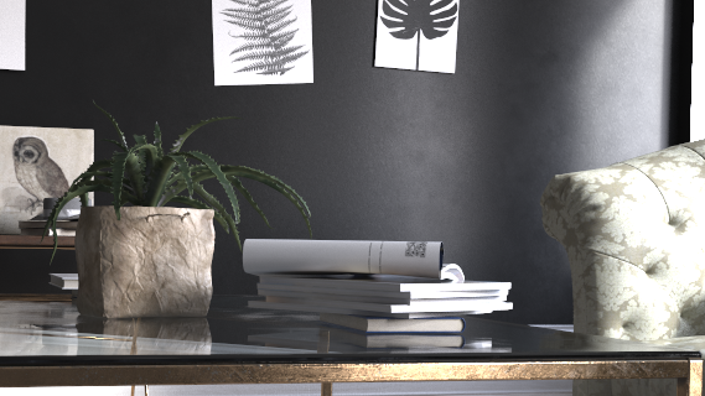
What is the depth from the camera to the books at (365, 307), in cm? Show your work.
Edges: (250, 305), (511, 308)
Actual size across the view ≈ 43.8 cm
Size in pixels = √((511 - 250)² + (308 - 305)²) = 261 px
Focal length ≈ 1100 px
Depth = focal length · actual size / size in pixels = 1100 · 43.8 / 261 = 184.6 cm
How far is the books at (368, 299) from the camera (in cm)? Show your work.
Edges: (268, 296), (506, 297)
Actual size across the view ≈ 39.4 cm
Size in pixels = √((506 - 268)² + (297 - 296)²) = 238 px
Depth = focal length · actual size / size in pixels = 1100 · 39.4 / 238 = 182.1 cm
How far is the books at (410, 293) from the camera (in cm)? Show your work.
Edges: (257, 285), (507, 291)
Actual size across the view ≈ 40.9 cm
Size in pixels = √((507 - 257)² + (291 - 285)²) = 250 px
Depth = focal length · actual size / size in pixels = 1100 · 40.9 / 250 = 180.0 cm
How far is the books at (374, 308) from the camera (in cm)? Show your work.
Edges: (269, 302), (512, 305)
Actual size across the view ≈ 40.0 cm
Size in pixels = √((512 - 269)² + (305 - 302)²) = 243 px
Depth = focal length · actual size / size in pixels = 1100 · 40.0 / 243 = 181.1 cm
